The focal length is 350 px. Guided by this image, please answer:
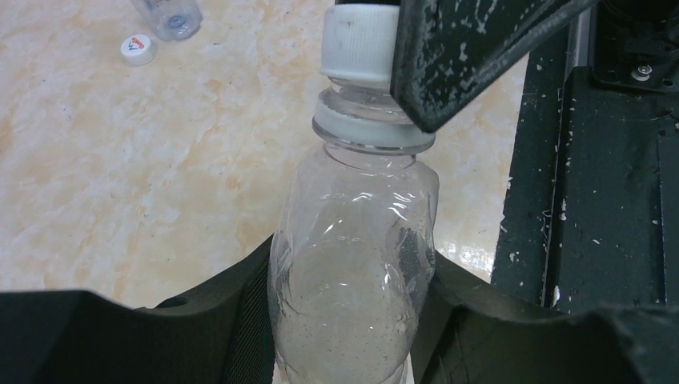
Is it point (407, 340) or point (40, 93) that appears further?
point (40, 93)

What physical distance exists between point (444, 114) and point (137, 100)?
1.154ft

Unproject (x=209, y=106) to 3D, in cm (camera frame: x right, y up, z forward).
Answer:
(-12.7, 8.0, 32.2)

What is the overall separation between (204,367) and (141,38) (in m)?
0.396

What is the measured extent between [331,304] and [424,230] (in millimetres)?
32

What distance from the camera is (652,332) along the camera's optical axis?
36mm

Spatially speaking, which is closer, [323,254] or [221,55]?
[323,254]

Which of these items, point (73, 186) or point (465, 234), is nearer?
point (465, 234)

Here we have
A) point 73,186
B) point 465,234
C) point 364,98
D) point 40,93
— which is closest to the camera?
point 364,98

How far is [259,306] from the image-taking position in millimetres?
97

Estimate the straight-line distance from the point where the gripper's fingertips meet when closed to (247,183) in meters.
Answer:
0.157

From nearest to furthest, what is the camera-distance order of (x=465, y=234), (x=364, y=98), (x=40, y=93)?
(x=364, y=98) → (x=465, y=234) → (x=40, y=93)

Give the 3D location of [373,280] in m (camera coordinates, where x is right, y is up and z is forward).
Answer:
(0.007, -0.023, 0.088)

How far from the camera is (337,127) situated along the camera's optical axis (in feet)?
0.276

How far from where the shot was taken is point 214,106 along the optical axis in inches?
12.64

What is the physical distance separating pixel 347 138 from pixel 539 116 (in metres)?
0.290

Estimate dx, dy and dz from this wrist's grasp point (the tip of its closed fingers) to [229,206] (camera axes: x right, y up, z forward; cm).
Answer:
(-9.2, 0.8, 12.5)

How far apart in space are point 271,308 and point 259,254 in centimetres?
2.0

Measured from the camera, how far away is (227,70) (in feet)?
1.114

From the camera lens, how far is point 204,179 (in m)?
0.287

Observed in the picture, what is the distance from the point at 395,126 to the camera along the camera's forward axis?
0.081 meters

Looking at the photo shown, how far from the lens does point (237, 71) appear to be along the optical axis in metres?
0.338

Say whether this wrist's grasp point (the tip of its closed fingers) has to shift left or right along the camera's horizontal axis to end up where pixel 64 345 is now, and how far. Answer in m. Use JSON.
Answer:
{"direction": "left", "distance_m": 0.027}

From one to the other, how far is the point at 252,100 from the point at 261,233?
0.433ft

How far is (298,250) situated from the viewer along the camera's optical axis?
0.299 feet

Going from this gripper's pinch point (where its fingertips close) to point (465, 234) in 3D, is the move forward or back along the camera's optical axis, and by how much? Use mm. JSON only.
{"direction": "forward", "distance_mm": 101}

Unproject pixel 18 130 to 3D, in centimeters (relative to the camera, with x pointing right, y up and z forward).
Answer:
(-31.2, 5.9, 32.7)
